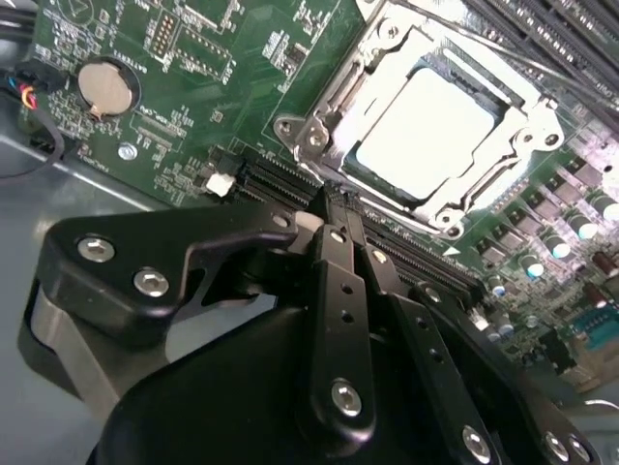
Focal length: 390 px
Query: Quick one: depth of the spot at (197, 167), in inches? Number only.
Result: 6.7
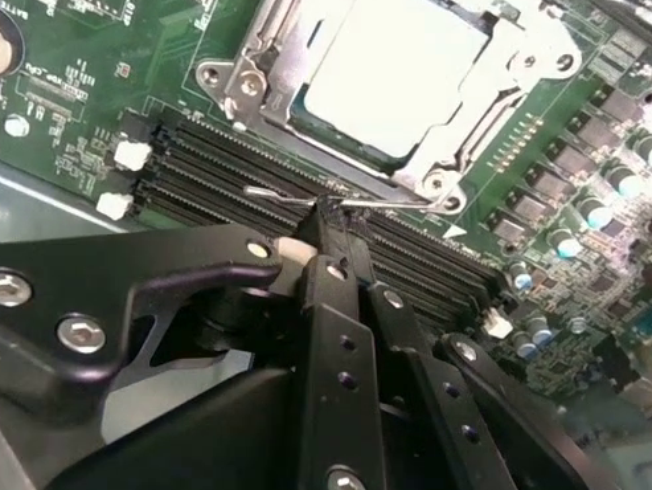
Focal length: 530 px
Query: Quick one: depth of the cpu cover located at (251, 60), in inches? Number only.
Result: 6.2
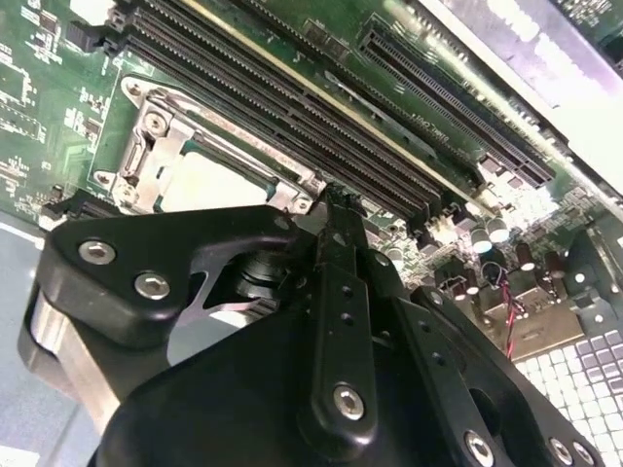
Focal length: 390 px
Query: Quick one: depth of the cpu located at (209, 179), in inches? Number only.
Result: 6.5
